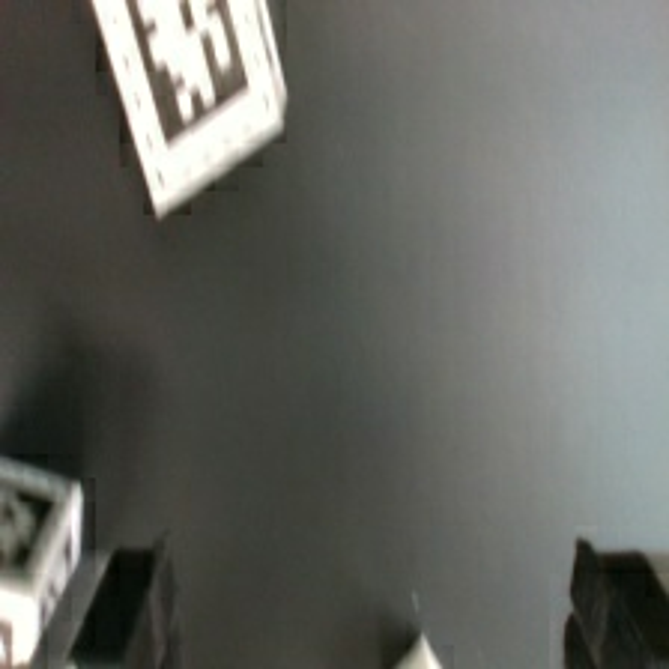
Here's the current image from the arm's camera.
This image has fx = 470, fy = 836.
For this image, determine the depth of point (449,640). Report lengths in m. Round it.
Approx. 0.18 meters
Depth to point (312,249), please. Report lengths in m. Round it.
Approx. 0.14 meters
Point (488,419) is how far from the camera? Report lengths in m. Round it.
Approx. 0.16 meters
